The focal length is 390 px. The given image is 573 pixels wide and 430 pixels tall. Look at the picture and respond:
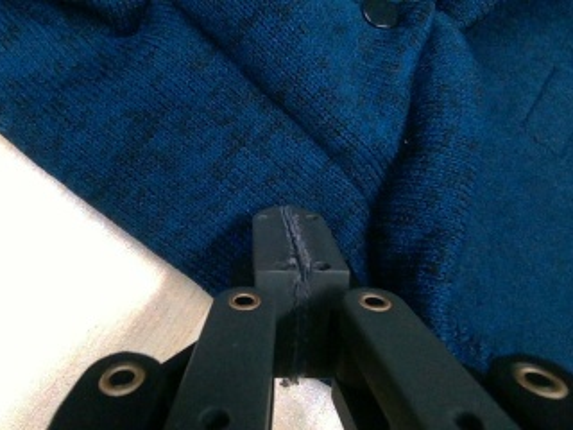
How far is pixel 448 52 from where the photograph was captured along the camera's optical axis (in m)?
0.138

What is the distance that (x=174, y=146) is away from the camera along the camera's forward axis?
112 millimetres

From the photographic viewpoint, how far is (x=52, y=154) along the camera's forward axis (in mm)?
103

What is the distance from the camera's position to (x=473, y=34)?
151 millimetres

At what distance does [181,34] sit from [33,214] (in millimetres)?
68

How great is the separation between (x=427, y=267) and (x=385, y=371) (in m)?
0.060

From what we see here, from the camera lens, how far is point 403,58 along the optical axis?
0.132 metres

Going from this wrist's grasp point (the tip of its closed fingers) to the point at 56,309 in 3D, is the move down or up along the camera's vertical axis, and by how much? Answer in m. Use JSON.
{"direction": "down", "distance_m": 0.018}

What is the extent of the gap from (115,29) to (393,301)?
10.8 centimetres

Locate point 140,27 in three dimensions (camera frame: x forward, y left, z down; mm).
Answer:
(114, 45, -57)

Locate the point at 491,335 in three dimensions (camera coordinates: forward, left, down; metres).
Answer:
(0.125, -0.062, 0.037)

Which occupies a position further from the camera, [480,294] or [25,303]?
[480,294]

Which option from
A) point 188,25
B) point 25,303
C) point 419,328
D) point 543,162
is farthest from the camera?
point 543,162

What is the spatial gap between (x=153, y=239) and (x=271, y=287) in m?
0.046

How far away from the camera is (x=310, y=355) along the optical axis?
3.19 inches

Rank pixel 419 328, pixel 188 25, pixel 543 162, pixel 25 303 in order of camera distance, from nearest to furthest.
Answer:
pixel 419 328 → pixel 25 303 → pixel 188 25 → pixel 543 162

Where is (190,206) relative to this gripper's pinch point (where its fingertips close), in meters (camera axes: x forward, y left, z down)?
(-0.004, 0.027, -0.010)

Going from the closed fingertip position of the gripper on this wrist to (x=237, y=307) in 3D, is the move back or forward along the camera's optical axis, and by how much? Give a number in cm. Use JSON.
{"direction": "back", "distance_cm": 4.4}

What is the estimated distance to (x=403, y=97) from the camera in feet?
0.430

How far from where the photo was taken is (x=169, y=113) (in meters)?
0.113

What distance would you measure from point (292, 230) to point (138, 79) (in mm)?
66

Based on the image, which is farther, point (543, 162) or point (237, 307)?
point (543, 162)

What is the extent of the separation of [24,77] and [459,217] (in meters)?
0.135

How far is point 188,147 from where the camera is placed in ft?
0.369

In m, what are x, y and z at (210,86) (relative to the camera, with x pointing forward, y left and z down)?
(0.116, 0.023, -0.039)

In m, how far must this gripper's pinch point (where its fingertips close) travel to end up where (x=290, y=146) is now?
0.029

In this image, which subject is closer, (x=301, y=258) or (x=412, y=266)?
(x=301, y=258)
